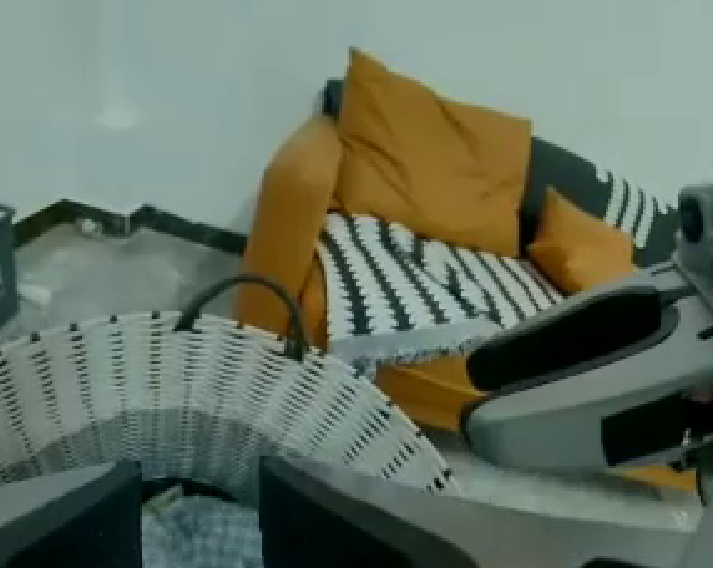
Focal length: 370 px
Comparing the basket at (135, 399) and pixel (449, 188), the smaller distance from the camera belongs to the basket at (135, 399).
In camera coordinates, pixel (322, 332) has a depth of 58 centimetres.
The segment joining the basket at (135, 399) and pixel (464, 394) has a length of 50 centimetres.
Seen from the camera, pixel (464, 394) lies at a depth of 63 centimetres.
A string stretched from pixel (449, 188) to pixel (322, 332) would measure 46 centimetres.
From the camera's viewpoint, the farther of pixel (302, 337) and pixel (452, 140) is pixel (452, 140).
